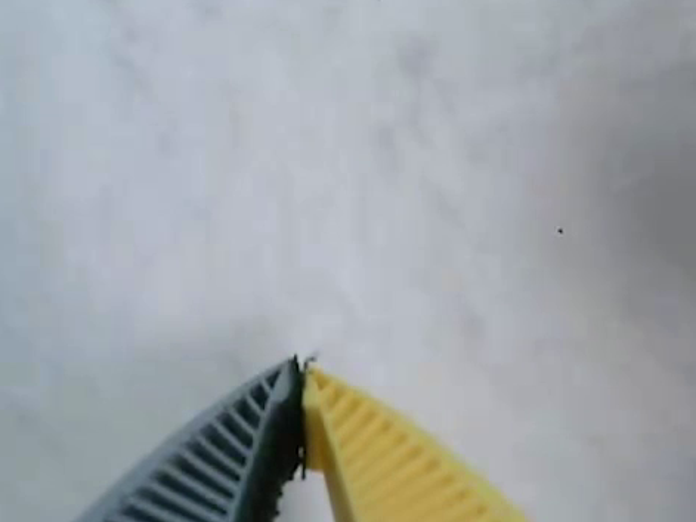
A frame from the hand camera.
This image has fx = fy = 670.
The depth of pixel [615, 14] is 18 cm.
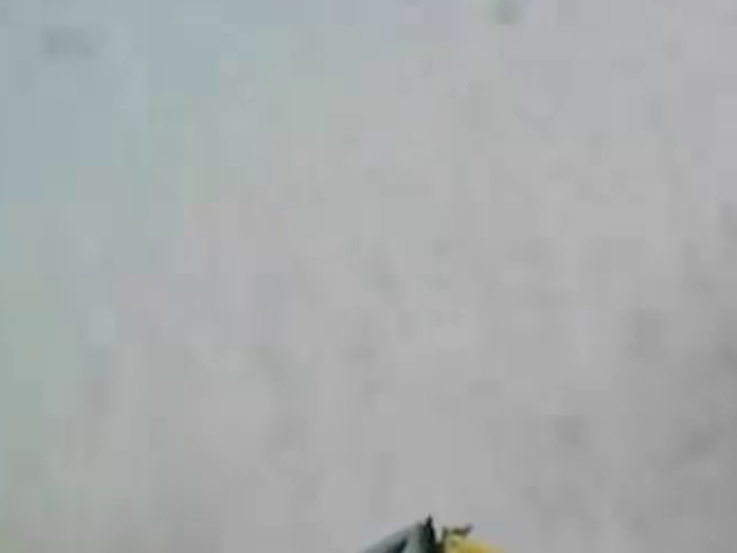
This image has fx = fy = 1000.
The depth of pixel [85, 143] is 31 cm.
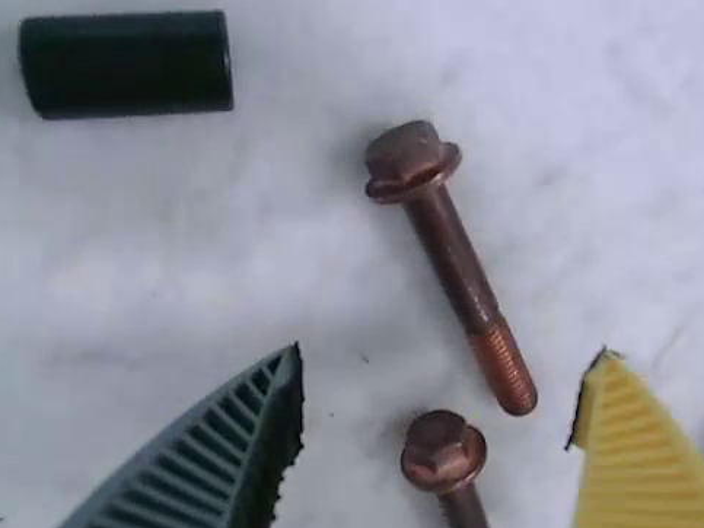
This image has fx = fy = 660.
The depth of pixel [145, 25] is 14 cm.
